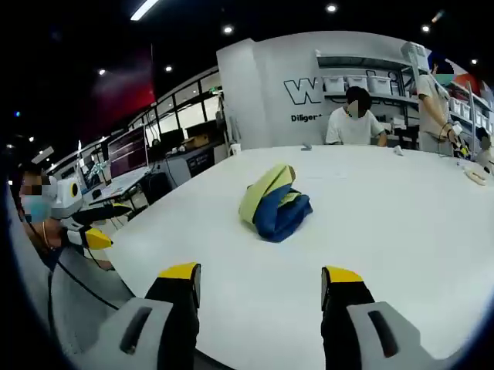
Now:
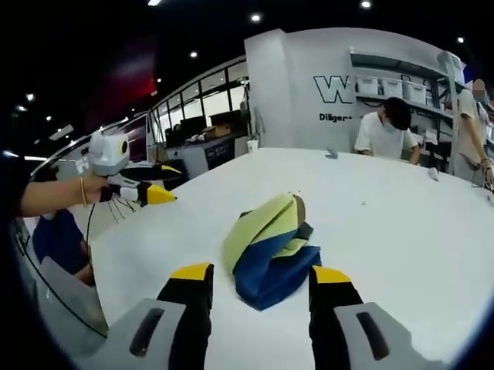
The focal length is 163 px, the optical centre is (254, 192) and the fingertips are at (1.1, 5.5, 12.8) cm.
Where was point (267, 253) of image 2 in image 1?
[274, 203]
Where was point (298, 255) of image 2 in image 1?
[295, 200]
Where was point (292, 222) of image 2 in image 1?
[288, 178]
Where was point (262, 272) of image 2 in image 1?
[274, 215]
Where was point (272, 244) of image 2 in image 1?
[277, 194]
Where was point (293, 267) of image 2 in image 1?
[295, 208]
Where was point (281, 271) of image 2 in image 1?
[287, 213]
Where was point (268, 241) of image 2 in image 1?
[275, 192]
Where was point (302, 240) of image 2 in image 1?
[295, 193]
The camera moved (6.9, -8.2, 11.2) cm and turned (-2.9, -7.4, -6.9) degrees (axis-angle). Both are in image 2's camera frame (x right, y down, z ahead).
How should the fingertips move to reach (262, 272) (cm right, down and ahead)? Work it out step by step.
In image 1: (274, 215)
Lens distortion: too large to triangulate
Depth by eye ≈ 21.7 cm
Right of the camera ≈ 1.2 cm
Down from the camera ≈ 11.7 cm
From the fingertips = (right, down, depth) - fingertips = (1.2, 11.7, 21.7) - (1.1, 5.5, 12.8) = (0.1, 6.2, 8.9) cm
Between the fingers? no
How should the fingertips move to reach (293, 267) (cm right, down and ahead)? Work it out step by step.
In image 1: (295, 208)
Lens distortion: too large to triangulate
Depth by eye ≈ 22.5 cm
Right of the camera ≈ 5.9 cm
Down from the camera ≈ 11.5 cm
From the fingertips = (right, down, depth) - fingertips = (5.9, 11.5, 22.5) - (1.1, 5.5, 12.8) = (4.8, 6.0, 9.7) cm
Between the fingers? no
